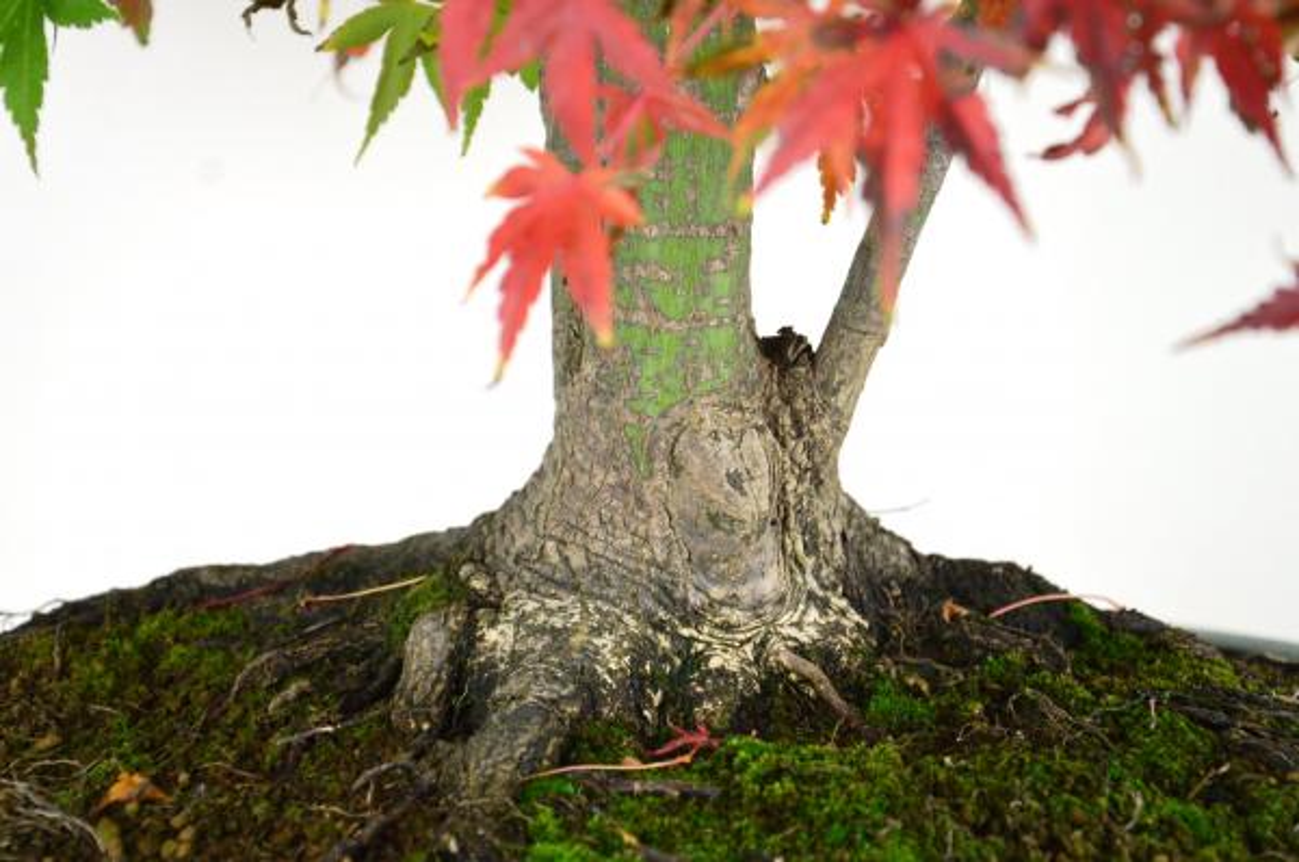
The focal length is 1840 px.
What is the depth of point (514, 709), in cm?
41.4
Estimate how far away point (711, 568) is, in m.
0.439
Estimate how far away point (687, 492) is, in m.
0.430
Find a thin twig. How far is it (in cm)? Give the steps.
Position in the image: (613, 767)
Opposite edges: (525, 776), (693, 759)
Size in the image = √((693 − 525)² + (776 − 759)²) = 169 px
True size ≈ 3.7 cm
Depth = focal length × true size ÷ size in the image = 1840 × 3.7 ÷ 169 = 40.3 cm
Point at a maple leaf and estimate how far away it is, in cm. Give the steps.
Position in the image: (557, 241)
Opposite edges: (499, 377), (572, 172)
Size in the image = √((572 − 499)² + (377 − 172)²) = 218 px
True size ≈ 3.7 cm
Depth = focal length × true size ÷ size in the image = 1840 × 3.7 ÷ 218 = 31.2 cm
